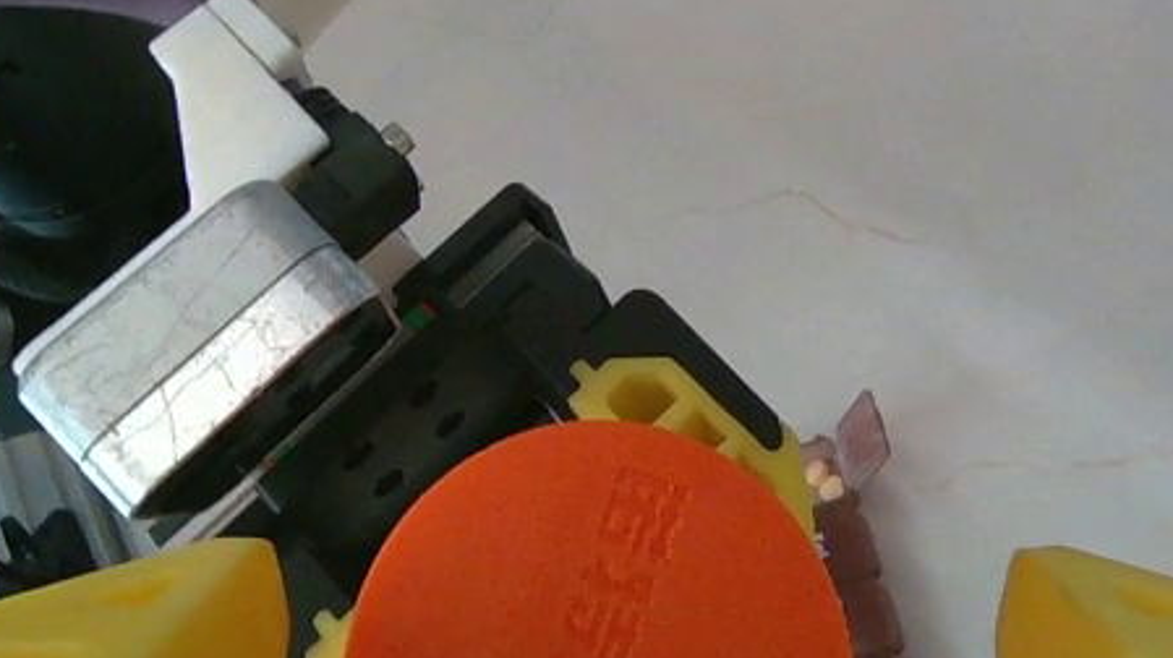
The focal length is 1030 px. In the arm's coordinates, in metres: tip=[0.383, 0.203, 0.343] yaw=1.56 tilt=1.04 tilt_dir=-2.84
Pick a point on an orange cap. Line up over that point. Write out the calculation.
Orange cap: pixel (602, 646)
Going straight down, the gripper lands at: (670, 600)
Offset right in the picture ≈ -0.007 m
Offset up in the picture ≈ -0.004 m
Picture right, in the arm's axes = (cos(yaw), sin(yaw)) = (cos(1.56), sin(1.56)) = (0.011, 1.000)
Picture up, in the arm's axes = (-sin(yaw), cos(yaw)) = (-1.000, 0.011)
Move = offset right × picture right + offset up × picture up = -0.007 × (0.011, 1.000) + (-0.004) × (-1.000, 0.011) = (0.004, -0.007) m
New position = tip + move = (0.383, 0.203) + (0.004, -0.007) = (0.387, 0.196) m
Distance to move = √(0.004² + (-0.007)²) = 0.008 m
Already lined up (within 0.02 m)? 0.008 < 0.02, so yes
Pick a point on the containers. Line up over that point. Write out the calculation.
Containers: pixel (873, 646)
Going straight down, the gripper lands at: (670, 600)
Offset right in the picture ≈ -0.063 m (as if seen from straight overhead; perspective puts the point's pixel right of the landing spot)
Offset up in the picture ≈ 0.029 m (as if seen from straight overhead; perspective puts the point's pixel below the landing spot)
Picture right, in the arm's axes = (cos(yaw), sin(yaw)) = (cos(1.56), sin(1.56)) = (0.011, 1.000)
Picture up, in the arm's axes = (-sin(yaw), cos(yaw)) = (-1.000, 0.011)
Move = offset right × picture right + offset up × picture up = -0.063 × (0.011, 1.000) + 0.029 × (-1.000, 0.011) = (-0.030, -0.063) m
New position = tip + move = (0.383, 0.203) + (-0.030, -0.063) = (0.353, 0.140) m
Distance to move = √((-0.030)² + (-0.063)²) = 0.070 m
Already lined up (within 0.02 m)? 0.070 ≥ 0.02, so no
